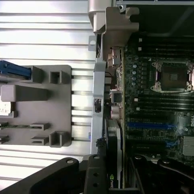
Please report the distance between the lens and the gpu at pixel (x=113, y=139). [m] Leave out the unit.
0.132

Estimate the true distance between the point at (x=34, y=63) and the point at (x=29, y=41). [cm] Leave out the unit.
6.0

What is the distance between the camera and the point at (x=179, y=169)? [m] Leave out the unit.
0.093

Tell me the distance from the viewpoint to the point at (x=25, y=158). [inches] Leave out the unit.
16.9

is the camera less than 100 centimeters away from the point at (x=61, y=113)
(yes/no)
yes

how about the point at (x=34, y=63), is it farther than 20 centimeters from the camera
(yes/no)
yes

